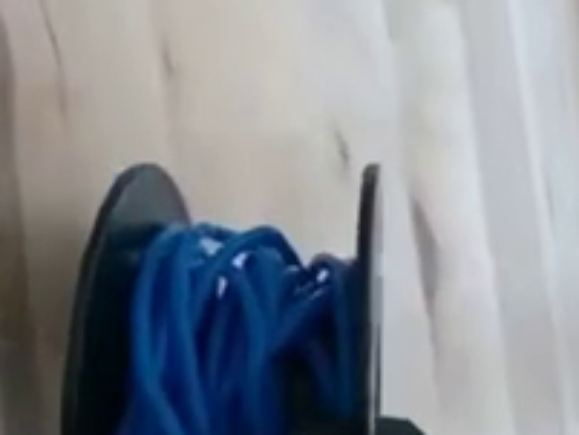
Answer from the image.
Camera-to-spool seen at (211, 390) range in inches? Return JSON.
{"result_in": 4.5}
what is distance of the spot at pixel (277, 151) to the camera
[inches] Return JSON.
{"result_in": 7.7}
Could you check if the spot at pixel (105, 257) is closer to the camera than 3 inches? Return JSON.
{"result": false}
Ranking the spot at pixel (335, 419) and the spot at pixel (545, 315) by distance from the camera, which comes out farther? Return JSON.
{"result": "spot at pixel (545, 315)"}
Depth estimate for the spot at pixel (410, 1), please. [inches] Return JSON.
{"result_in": 10.0}
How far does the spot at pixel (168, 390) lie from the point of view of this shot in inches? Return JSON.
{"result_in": 4.5}
